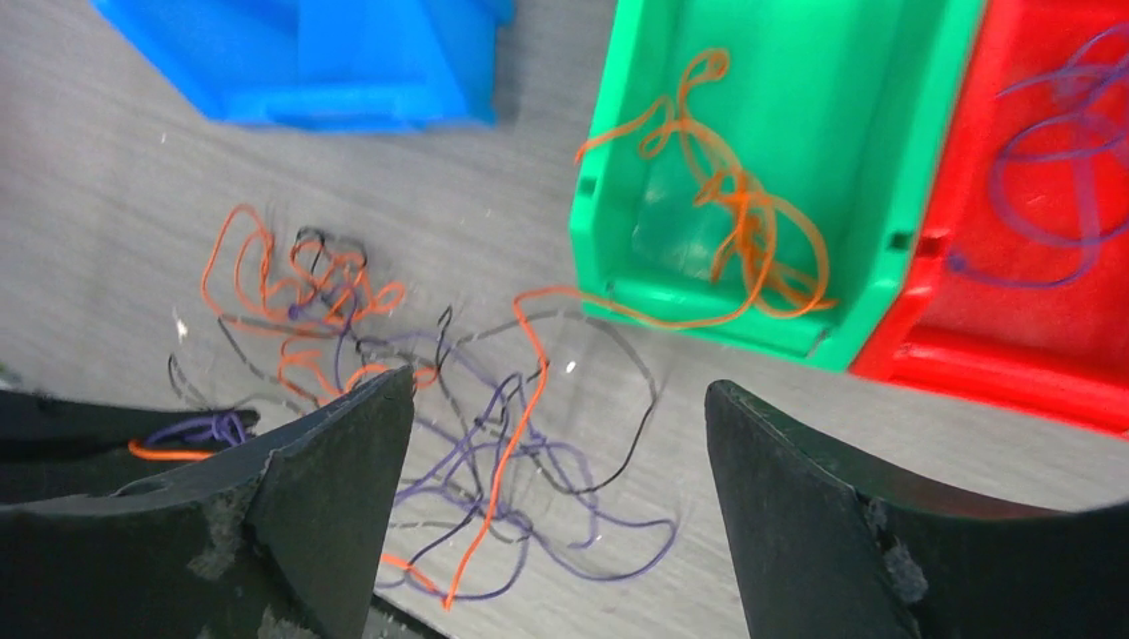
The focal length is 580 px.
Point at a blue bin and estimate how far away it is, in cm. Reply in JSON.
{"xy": [316, 65], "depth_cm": 33.8}
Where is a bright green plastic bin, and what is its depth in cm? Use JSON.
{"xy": [828, 105], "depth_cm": 26.6}
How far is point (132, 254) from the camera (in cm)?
39.6
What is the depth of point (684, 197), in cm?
28.7
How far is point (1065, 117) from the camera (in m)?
0.240
